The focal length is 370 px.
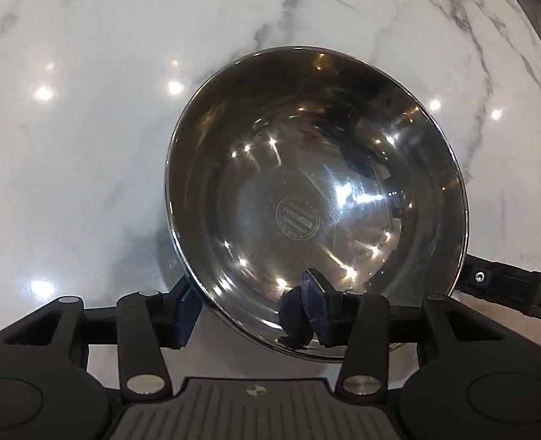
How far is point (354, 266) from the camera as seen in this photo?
6.84 inches

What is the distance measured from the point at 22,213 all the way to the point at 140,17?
146mm

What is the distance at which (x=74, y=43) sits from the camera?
0.621 feet

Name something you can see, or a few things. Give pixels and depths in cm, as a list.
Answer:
- white marble table [50, 35]: 18.6 cm
- steel bowl [316, 202]: 17.2 cm

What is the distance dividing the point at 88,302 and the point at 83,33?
166 millimetres

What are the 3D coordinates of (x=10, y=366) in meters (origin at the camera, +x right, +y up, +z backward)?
(-0.050, -0.030, -0.055)

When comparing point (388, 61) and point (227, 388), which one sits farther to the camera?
point (388, 61)

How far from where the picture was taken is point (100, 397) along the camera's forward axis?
53mm

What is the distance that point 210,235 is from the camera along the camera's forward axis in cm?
14.6

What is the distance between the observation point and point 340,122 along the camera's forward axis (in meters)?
0.17

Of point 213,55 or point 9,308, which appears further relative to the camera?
point 213,55

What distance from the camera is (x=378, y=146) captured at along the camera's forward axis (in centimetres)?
17.0

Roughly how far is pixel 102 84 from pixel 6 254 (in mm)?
111

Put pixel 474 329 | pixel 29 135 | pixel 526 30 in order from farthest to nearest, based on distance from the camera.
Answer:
pixel 526 30, pixel 29 135, pixel 474 329

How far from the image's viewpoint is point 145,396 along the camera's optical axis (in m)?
0.06

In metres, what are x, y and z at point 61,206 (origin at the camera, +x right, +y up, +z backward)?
(-0.106, 0.005, -0.166)

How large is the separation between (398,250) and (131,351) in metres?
0.14

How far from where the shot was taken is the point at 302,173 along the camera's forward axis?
0.17 meters
